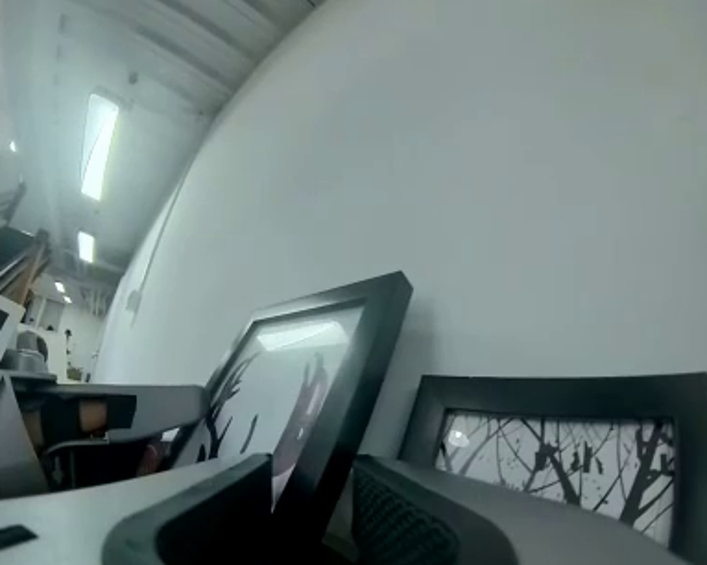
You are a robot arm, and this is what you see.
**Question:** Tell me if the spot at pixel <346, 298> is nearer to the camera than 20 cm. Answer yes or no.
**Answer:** Yes.

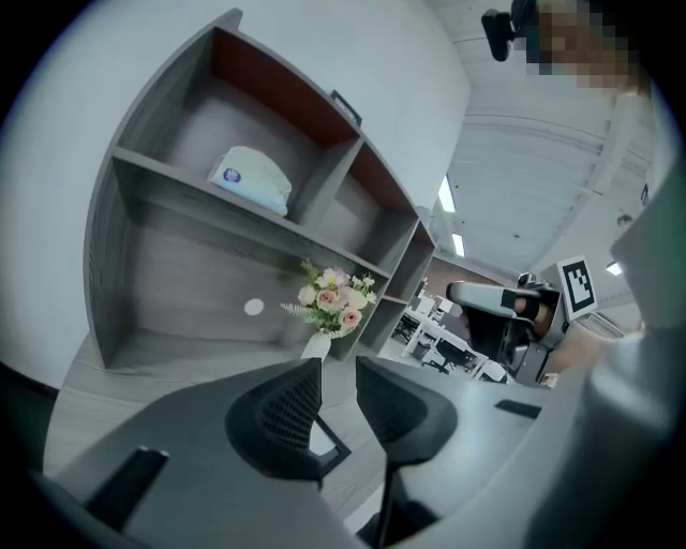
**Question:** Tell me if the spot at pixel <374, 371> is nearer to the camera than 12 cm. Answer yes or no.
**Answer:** Yes.

